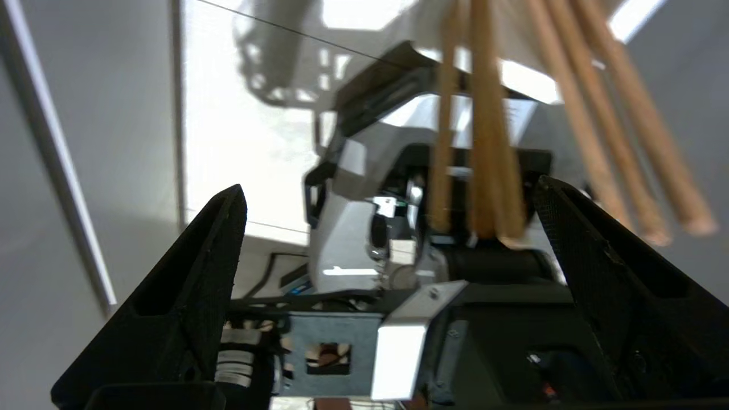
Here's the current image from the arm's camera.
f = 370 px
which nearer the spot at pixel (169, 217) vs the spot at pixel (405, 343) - The spot at pixel (405, 343)
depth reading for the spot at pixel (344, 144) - 0.613 m
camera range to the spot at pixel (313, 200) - 0.744 m
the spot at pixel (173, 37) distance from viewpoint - 0.668 m
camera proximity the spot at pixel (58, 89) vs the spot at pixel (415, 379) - The spot at pixel (58, 89)
